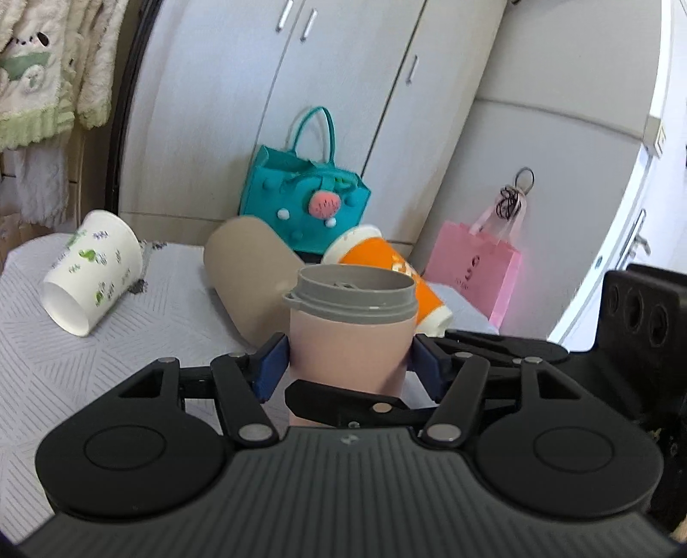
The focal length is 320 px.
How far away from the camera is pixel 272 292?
21.4cm

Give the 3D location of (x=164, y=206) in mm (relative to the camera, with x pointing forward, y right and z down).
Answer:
(735, -485, -157)

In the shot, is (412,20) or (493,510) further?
(412,20)

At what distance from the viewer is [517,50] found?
833 millimetres

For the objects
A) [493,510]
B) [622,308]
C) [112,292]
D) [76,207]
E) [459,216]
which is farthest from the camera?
[459,216]

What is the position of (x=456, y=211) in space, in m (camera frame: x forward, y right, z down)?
(1.085, 0.383, -0.194)

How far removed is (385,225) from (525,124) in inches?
23.77

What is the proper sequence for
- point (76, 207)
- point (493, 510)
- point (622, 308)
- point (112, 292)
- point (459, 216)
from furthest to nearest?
1. point (459, 216)
2. point (76, 207)
3. point (112, 292)
4. point (622, 308)
5. point (493, 510)

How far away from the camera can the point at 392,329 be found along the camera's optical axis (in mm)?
128

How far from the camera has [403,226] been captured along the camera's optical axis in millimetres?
1154

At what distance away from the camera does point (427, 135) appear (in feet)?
3.241

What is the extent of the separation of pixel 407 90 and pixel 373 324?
3.100 feet

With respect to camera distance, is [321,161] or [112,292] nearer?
[112,292]

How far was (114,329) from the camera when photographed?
0.626ft

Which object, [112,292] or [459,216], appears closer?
[112,292]

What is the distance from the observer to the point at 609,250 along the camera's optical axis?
24.61 inches

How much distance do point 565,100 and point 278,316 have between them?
990mm

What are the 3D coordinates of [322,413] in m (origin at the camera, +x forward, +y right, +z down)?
(0.121, -0.010, 0.060)

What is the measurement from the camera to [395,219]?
1118 millimetres

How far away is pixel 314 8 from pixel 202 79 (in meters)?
0.339

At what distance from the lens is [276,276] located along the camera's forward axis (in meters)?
0.223

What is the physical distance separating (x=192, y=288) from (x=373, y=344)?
0.211 metres

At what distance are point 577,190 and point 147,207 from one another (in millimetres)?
1138
